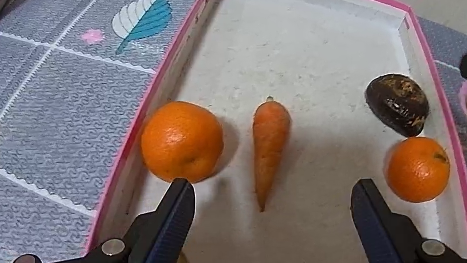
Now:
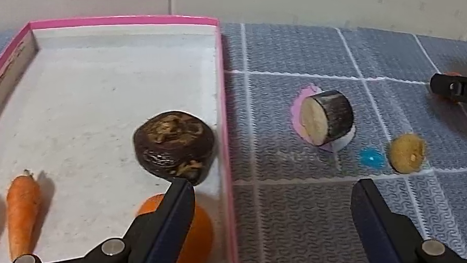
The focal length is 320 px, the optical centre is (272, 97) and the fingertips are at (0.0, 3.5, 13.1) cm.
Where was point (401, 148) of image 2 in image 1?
out of view
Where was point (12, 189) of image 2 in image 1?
[266, 112]
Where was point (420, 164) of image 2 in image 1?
out of view
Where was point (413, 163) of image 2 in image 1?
out of view
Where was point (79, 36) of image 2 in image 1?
out of view
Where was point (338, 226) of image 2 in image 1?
out of view
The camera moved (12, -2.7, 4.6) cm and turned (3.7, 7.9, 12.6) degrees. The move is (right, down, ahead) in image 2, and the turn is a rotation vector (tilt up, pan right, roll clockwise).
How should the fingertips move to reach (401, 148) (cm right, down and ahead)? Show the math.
Match in image 1: out of view, so can't triangulate
Estimated depth ≈ 19.8 cm
Right of the camera ≈ 8.5 cm
Down from the camera ≈ 3.4 cm
From the fingertips = (right, down, depth) - fingertips = (8.5, 3.4, 19.8) - (0.0, 3.5, 13.1) = (8.5, -0.1, 6.7) cm
Between the fingers? no
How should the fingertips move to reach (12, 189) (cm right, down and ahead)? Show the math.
Match in image 1: (266, 112)
Lens distortion: too large to triangulate
Estimated depth ≈ 12.7 cm
Right of the camera ≈ -14.3 cm
Down from the camera ≈ 5.0 cm
From the fingertips = (right, down, depth) - fingertips = (-14.3, 5.0, 12.7) - (0.0, 3.5, 13.1) = (-14.3, 1.5, -0.4) cm
Between the fingers? no
